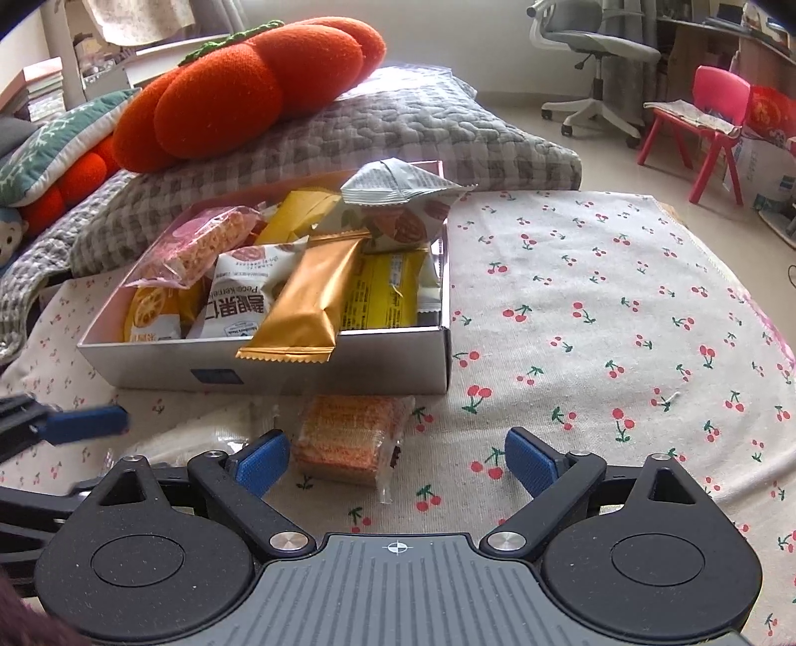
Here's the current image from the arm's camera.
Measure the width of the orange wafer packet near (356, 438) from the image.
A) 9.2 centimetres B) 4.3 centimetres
B) 4.3 centimetres
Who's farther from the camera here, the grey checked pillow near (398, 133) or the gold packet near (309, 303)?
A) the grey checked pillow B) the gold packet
A) the grey checked pillow
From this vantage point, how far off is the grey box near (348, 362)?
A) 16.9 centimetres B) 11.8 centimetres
A) 16.9 centimetres
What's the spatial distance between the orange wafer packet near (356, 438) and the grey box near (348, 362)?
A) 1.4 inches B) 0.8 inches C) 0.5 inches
A) 1.4 inches
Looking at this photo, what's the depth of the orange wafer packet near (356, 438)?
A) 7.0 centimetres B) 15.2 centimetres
B) 15.2 centimetres
